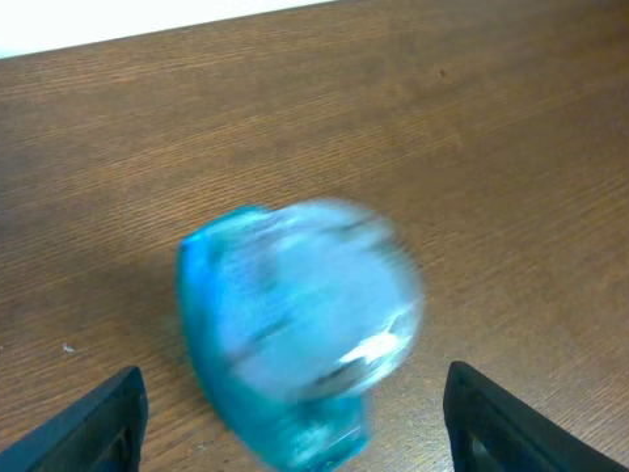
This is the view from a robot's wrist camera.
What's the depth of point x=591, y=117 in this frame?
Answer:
About 37.7 centimeters.
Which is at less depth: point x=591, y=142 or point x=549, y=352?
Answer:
Point x=549, y=352.
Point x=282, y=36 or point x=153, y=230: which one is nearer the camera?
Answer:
Point x=153, y=230.
